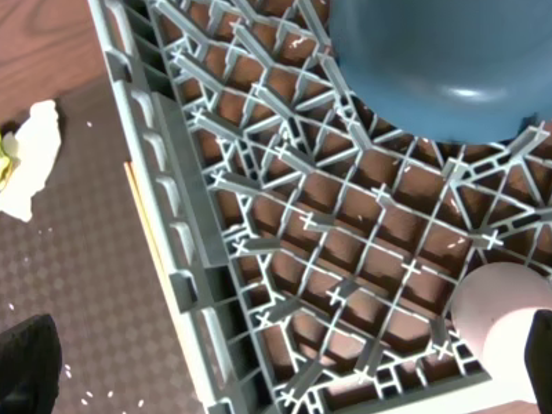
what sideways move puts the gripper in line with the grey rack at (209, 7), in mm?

left 90 millimeters

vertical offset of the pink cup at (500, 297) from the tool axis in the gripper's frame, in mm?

down 109 millimeters

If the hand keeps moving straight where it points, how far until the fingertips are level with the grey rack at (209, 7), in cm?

40.0 centimeters

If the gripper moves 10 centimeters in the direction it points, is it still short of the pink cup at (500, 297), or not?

yes

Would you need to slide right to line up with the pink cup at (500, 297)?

yes

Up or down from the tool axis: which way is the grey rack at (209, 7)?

up

